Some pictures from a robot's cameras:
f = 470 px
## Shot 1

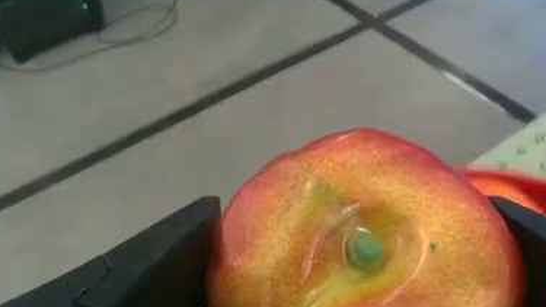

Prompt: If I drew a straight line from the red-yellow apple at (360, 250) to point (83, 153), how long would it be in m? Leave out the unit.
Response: 2.05

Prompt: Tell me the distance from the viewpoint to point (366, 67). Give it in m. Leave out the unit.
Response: 2.06

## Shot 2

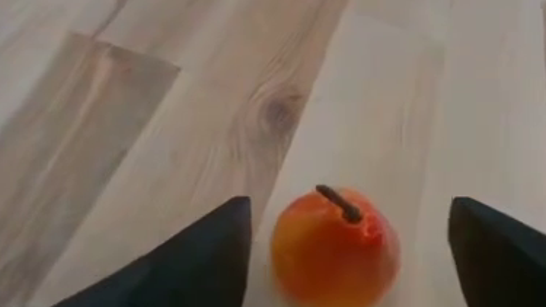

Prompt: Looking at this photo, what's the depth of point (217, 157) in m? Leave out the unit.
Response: 0.15

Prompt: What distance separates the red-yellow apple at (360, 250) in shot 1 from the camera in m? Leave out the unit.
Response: 0.08

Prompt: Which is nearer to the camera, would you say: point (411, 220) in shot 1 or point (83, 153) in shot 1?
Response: point (411, 220) in shot 1

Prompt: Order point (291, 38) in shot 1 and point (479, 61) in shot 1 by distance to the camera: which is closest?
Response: point (479, 61) in shot 1

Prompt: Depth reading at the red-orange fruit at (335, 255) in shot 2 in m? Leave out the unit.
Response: 0.11

